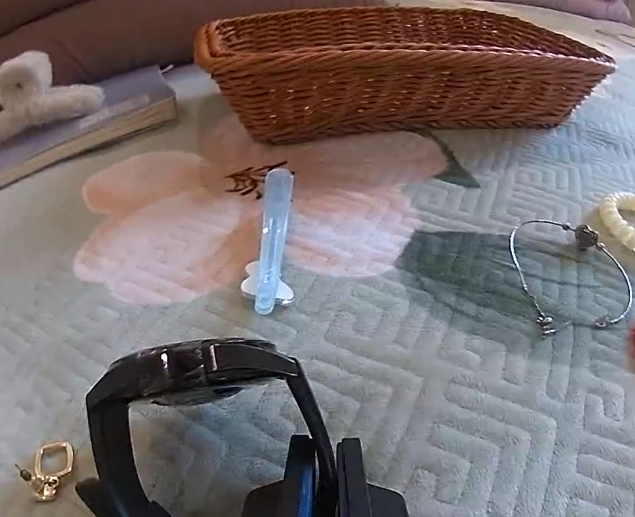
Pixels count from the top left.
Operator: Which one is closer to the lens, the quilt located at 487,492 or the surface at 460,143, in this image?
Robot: The quilt located at 487,492
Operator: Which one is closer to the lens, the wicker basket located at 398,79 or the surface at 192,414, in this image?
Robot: The surface at 192,414
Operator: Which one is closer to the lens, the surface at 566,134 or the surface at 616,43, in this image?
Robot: The surface at 566,134
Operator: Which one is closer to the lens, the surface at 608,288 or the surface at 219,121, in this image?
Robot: The surface at 608,288
